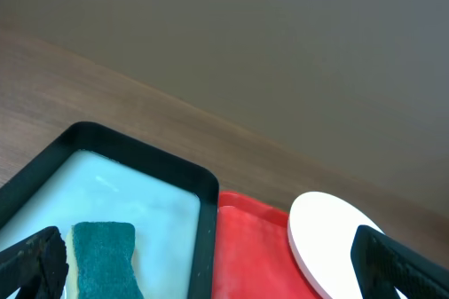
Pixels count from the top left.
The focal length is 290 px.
Query: how much up/down does the arm need to go, in the tool frame, to face the sponge straight on
Result: 0.106 m down
Query: What's the camera's distance to the sponge?
Result: 0.235 m
Query: right shift needed to reach the sponge? (Y/N)
Result: N
